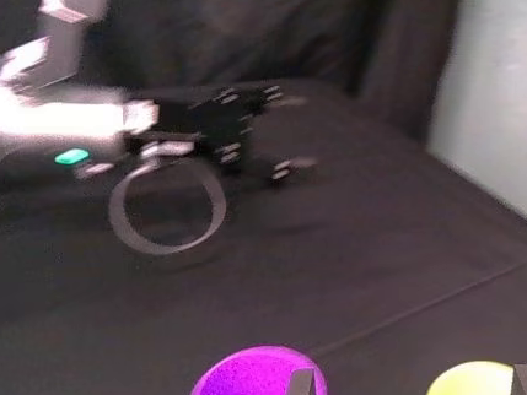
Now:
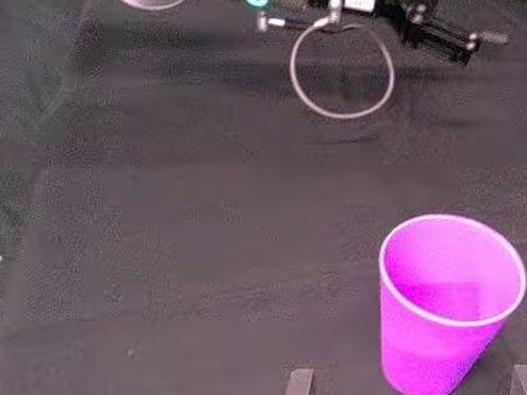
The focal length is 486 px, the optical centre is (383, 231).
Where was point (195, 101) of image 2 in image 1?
[24, 250]
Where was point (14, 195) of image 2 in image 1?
out of view
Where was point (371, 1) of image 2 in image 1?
[188, 143]
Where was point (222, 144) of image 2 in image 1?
[55, 293]
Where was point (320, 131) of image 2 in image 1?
[159, 261]
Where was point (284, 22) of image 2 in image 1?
[108, 165]
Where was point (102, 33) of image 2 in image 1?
out of view
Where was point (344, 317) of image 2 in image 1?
out of view
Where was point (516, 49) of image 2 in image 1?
[347, 147]
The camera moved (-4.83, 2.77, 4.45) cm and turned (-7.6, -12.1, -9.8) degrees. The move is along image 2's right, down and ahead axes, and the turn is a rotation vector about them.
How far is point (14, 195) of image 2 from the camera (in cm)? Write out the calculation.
Match in image 1: out of view, so can't triangulate
Depth by eye ≈ 91.8 cm
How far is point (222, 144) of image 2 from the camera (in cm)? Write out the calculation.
Match in image 1: (55, 293)
Lens distortion: small
With the camera's turn undone = (55, 293) rotated by (7.6, 12.1, 9.8) degrees = (188, 183)
Parallax in y = 183 − 144 = 39 px
Pixels from centre = 183 − 231 = -48 px
Depth = (focal length × move down − pixels from centre × move ahead) / parallax = (486 × 2.77 − (-48) × 4.45) / 39 = (1346.22 − (-213.6)) / 39 = 1559.82 / 39 = 40.0 cm
